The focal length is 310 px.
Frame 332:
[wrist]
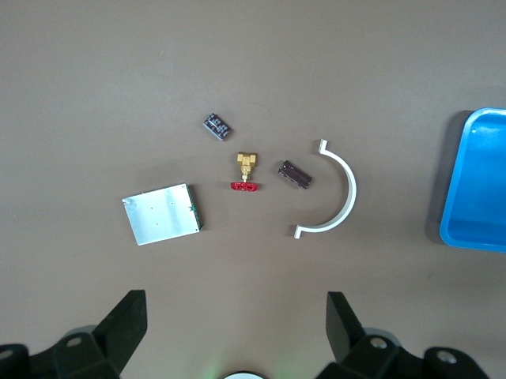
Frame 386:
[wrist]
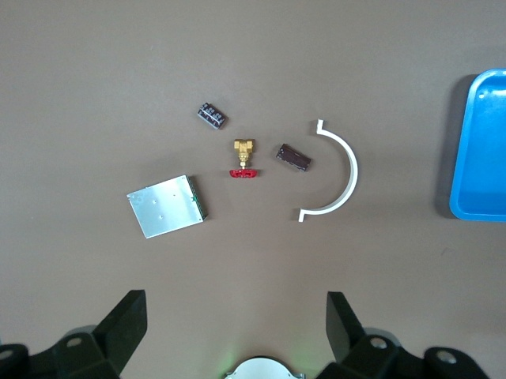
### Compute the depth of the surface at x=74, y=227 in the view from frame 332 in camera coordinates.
approximately 64.4 centimetres

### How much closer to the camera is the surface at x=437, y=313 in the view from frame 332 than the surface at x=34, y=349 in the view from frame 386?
11.2 centimetres

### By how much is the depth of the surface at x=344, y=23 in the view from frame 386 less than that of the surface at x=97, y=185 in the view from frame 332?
9.0 centimetres

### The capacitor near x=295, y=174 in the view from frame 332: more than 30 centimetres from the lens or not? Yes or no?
yes

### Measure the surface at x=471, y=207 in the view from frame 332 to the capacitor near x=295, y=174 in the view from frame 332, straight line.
approximately 35.8 centimetres

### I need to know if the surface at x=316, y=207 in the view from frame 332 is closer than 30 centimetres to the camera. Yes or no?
no

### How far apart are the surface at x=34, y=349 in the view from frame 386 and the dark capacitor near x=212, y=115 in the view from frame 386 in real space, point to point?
approximately 74.3 centimetres

